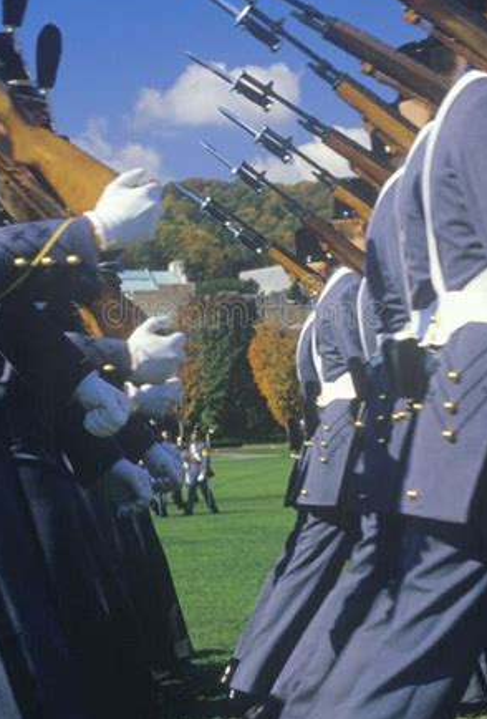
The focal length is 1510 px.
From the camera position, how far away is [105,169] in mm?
3855

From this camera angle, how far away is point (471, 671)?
358cm

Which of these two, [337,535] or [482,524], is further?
[337,535]

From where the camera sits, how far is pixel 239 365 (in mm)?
73445

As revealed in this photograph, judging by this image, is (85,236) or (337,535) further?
(337,535)

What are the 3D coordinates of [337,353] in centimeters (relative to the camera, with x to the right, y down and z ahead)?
(46, -3, 750)

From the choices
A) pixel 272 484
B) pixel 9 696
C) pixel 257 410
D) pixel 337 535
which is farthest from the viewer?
pixel 257 410

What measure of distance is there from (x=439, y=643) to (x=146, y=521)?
170 inches

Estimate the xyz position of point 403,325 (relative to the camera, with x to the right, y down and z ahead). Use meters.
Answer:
(0.51, -0.11, 4.83)

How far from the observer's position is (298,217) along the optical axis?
931 centimetres

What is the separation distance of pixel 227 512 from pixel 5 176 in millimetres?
22968

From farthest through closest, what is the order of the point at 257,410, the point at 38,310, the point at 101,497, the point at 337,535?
1. the point at 257,410
2. the point at 337,535
3. the point at 101,497
4. the point at 38,310

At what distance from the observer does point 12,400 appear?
3977 millimetres

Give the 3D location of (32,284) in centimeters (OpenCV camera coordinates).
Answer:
(-51, -18, 367)

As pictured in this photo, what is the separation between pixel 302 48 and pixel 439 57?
5.44ft

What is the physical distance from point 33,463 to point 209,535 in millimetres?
16406

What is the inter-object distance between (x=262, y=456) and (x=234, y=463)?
599cm

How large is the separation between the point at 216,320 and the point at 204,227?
972 cm

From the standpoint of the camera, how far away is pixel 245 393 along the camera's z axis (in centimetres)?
7381

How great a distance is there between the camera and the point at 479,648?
354cm

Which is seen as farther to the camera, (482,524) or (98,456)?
(98,456)

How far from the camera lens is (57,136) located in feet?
12.6

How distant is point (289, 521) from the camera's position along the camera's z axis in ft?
74.2
